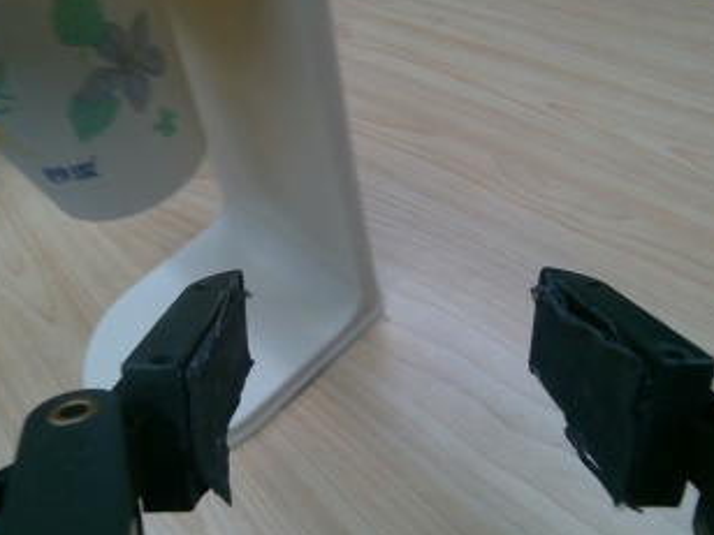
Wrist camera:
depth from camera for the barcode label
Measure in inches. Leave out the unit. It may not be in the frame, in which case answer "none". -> none
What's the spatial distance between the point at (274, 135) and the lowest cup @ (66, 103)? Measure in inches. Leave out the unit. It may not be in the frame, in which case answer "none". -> 2.6
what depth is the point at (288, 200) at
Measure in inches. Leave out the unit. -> 8.0
